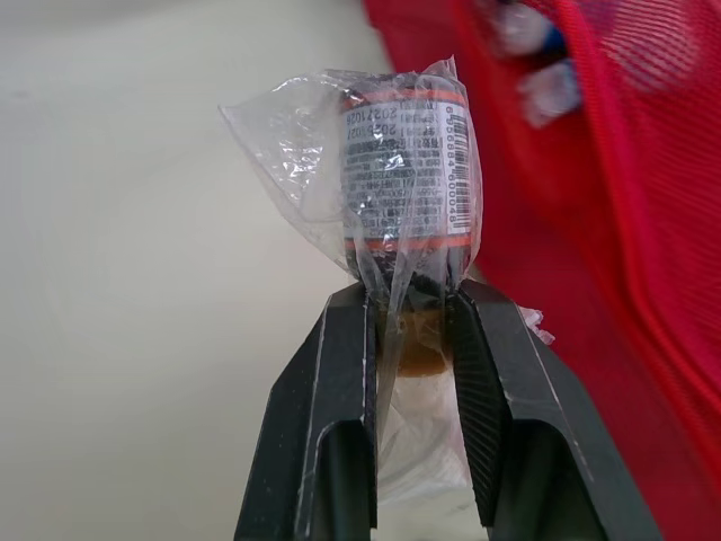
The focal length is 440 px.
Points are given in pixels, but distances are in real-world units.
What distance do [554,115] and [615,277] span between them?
6.1 cm

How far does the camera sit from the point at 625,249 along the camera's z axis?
13.3 centimetres

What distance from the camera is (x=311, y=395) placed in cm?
6.2

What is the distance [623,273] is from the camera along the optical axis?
134mm

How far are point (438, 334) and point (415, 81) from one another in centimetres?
5.1

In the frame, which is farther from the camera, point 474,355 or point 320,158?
point 320,158

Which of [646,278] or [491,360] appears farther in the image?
[646,278]

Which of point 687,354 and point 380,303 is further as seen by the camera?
point 687,354

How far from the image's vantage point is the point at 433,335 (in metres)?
0.089

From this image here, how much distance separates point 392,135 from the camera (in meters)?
0.086

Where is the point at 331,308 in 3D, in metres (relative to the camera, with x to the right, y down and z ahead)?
(-0.005, 0.007, 0.080)

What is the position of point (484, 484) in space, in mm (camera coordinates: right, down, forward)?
(19, 33, 66)

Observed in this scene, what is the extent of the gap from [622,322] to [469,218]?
79 millimetres

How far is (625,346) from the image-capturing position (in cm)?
13.2

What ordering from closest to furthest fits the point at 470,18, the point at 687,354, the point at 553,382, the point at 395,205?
the point at 553,382 < the point at 395,205 < the point at 687,354 < the point at 470,18

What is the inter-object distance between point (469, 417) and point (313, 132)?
0.069 meters

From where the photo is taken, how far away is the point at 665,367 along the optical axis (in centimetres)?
12.8

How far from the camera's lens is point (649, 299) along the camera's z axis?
5.16 inches

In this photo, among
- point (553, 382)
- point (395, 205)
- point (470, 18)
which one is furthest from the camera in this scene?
point (470, 18)

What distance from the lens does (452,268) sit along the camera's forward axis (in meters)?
0.086

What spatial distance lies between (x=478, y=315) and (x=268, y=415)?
0.124 ft

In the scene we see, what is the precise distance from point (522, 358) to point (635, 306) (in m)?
0.090

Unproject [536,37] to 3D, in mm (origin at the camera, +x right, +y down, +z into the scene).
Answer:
(67, -88, 167)
